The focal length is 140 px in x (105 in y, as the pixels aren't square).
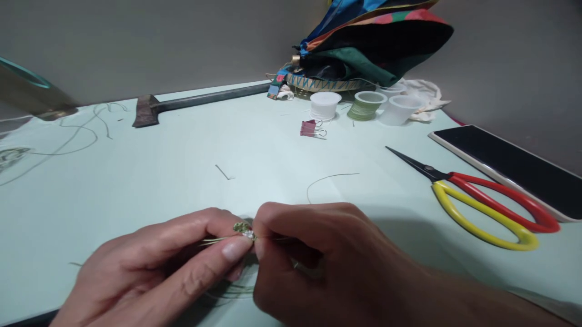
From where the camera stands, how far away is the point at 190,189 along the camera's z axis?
0.18 m

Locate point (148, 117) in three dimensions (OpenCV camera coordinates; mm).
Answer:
(-257, -115, 271)

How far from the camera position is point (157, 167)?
0.664 feet

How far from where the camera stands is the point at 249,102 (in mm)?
306

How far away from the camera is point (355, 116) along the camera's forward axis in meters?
0.25

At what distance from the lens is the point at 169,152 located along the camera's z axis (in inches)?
8.64

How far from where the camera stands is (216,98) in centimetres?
30.7

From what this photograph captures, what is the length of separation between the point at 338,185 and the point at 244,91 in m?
0.32

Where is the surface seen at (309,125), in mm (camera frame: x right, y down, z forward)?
(37, -74, 210)

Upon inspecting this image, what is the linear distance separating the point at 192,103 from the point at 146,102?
0.09m

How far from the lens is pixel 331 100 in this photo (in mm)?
226

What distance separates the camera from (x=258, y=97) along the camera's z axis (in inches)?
12.49

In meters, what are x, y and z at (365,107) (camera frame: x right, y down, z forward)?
(0.131, -0.120, 0.230)

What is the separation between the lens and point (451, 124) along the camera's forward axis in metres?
0.24
